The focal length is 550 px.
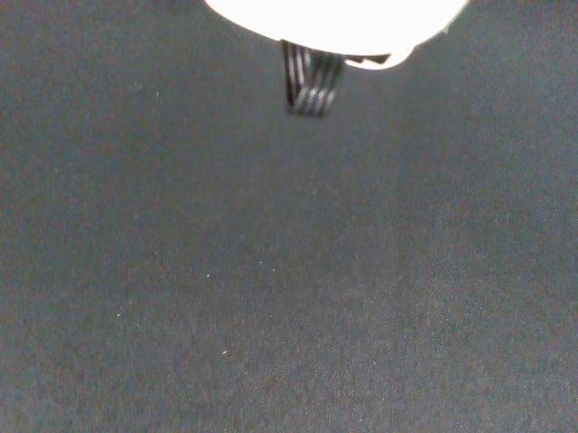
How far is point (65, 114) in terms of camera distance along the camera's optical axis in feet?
0.729

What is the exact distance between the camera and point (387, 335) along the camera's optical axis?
0.710 ft

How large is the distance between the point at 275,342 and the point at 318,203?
5.7 centimetres

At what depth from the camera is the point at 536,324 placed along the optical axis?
0.217 m

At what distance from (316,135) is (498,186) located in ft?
0.246

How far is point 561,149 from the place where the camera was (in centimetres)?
22.2

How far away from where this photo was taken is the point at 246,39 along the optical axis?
224 millimetres

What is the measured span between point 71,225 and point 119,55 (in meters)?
0.071

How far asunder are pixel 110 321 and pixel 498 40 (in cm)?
19.1

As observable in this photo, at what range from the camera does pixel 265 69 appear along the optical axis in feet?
0.733

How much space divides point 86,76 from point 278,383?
0.474 ft

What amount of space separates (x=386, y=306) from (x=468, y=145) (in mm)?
72

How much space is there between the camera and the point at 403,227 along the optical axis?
0.720 feet

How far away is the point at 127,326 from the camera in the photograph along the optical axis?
21.6cm

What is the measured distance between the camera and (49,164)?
0.725 ft

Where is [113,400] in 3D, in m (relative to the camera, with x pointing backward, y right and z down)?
(-0.215, -0.069, 0.071)

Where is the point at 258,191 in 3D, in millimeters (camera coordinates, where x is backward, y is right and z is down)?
(-220, -13, -10)

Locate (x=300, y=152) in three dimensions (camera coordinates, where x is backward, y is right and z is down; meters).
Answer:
(-0.221, 0.004, -0.026)
